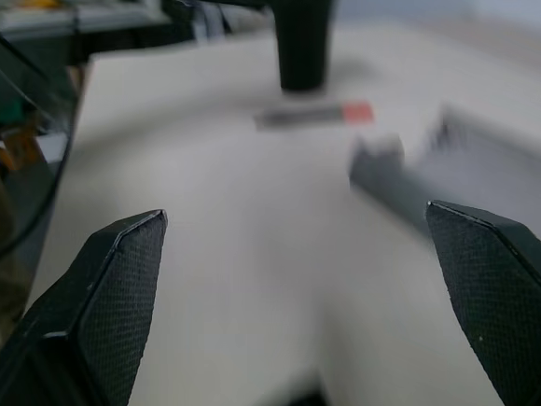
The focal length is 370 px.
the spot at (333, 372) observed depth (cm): 17
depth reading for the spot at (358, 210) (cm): 28
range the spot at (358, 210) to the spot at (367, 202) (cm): 1
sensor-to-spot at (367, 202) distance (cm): 29
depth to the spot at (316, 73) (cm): 44
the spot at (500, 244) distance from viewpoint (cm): 7
